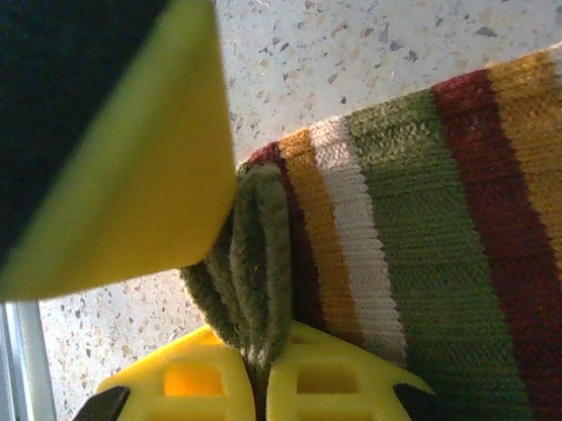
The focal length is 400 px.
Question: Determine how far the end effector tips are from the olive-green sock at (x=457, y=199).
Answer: Something like 0.053 m.

